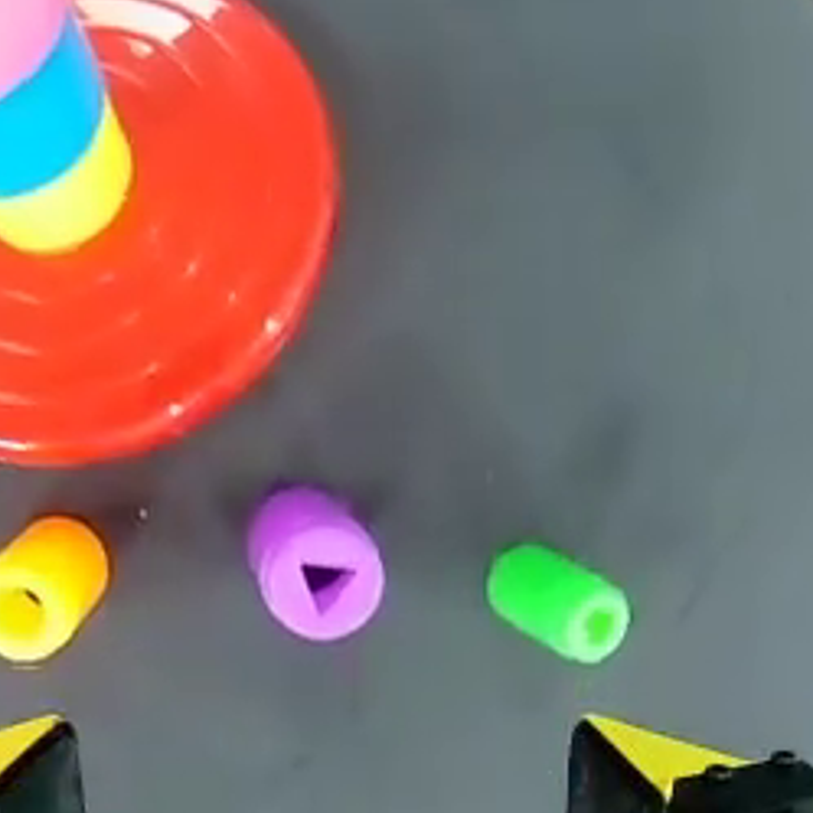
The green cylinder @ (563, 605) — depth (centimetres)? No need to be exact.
Around 19 centimetres.

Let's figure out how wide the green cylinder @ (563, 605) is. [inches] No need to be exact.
Around 1 inch.

